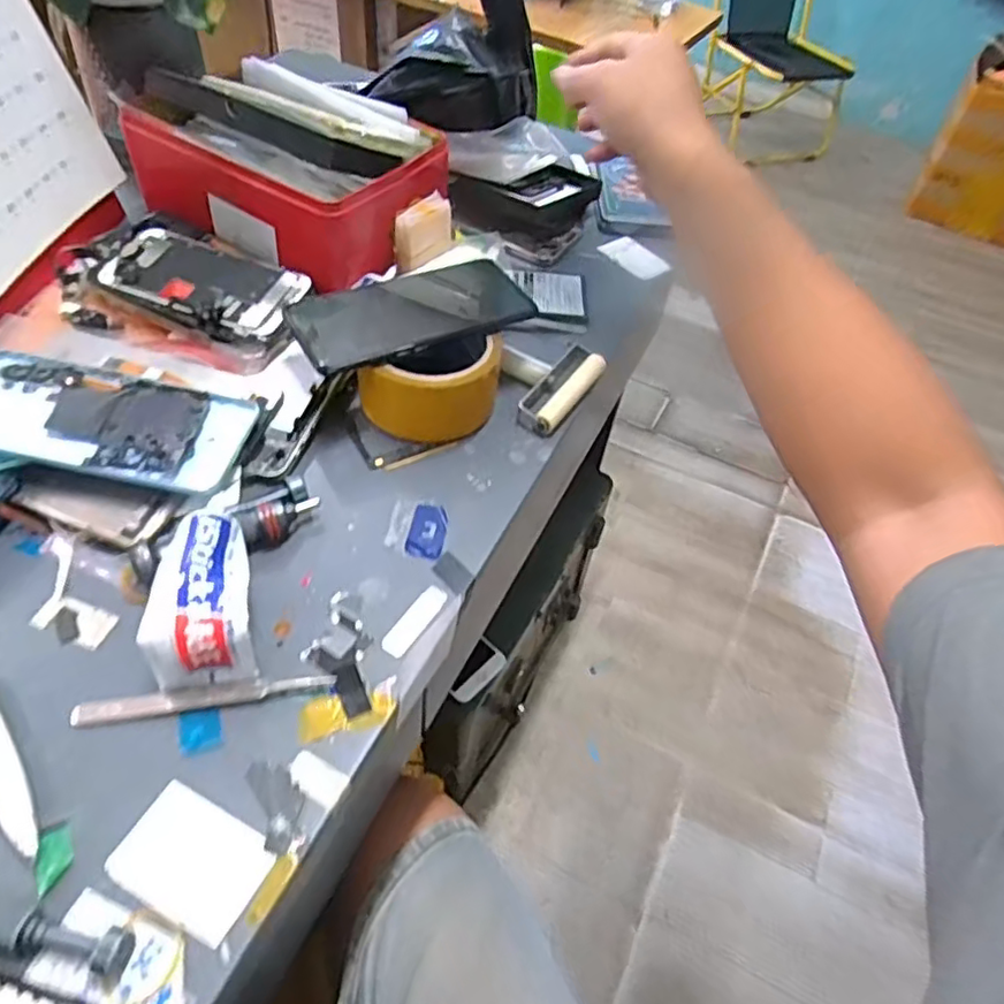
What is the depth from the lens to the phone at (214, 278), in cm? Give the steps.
Edge pixels: (100, 262), (284, 323)
Actual size parallel to the image plane ≈ 13.6 cm
Size in the image = √((284 − 100)² + (323 − 262)²) = 194 px
Focal length ≈ 700 px
Distance = focal length × actual size ÷ size in the image = 700 × 13.6 ÷ 194 = 49.1 cm
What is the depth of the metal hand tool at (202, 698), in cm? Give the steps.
Edge pixels: (69, 717), (335, 680)
Actual size parallel to the image plane ≈ 12.9 cm
Size in the image = √((335 − 69)² + (717 − 680)²) = 269 px
Distance = focal length × actual size ÷ size in the image = 700 × 12.9 ÷ 269 = 33.6 cm
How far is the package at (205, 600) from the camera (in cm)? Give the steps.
Edge pixels: (197, 510), (197, 687)
Actual size parallel to the image plane ≈ 8.8 cm
Size in the image = 687 − 510 = 177 px
Distance = focal length × actual size ÷ size in the image = 700 × 8.8 ÷ 177 = 34.8 cm
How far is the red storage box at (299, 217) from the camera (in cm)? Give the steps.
Edge pixels: (127, 155), (446, 194)
Actual size parallel to the image plane ≈ 25.9 cm
Size in the image = √((446 − 127)² + (194 − 155)²) = 321 px
Distance = focal length × actual size ÷ size in the image = 700 × 25.9 ÷ 321 = 56.5 cm
